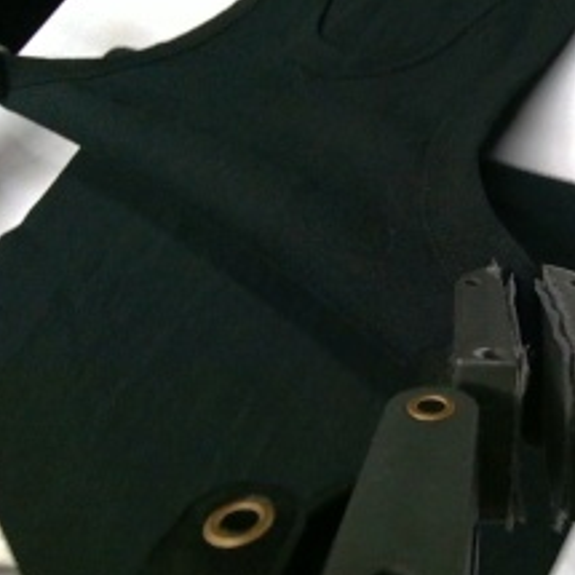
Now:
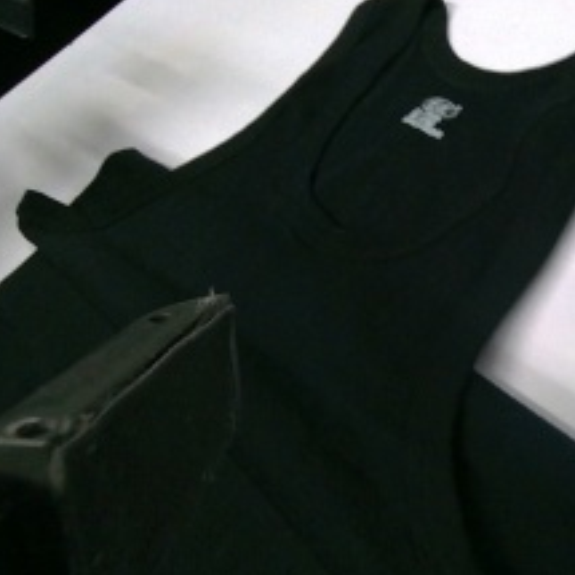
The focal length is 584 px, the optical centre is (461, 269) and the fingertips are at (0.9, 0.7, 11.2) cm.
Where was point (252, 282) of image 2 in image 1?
[266, 111]
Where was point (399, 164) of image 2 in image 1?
out of view
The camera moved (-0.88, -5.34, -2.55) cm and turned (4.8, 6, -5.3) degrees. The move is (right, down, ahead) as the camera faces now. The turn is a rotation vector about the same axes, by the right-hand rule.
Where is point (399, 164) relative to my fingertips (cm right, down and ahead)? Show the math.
Match in image 1: out of view, so can't triangulate
Estimated depth ≈ 28.8 cm
Right of the camera = (x − centre x) × depth ÷ focal length = (399 − 461) × 28.8 ÷ 584 = -3.1 cm
Down from the camera = (y − centre y) × depth ÷ focal length = (164 − 269) × 28.8 ÷ 584 = -5.2 cm
From the fingertips = (right, down, depth) − fingertips = (-3.1, -5.2, 28.8) − (0.9, 0.7, 11.2) = (-4.0, -5.9, 17.6) cm
Would the fingertips close on that exact spot? no
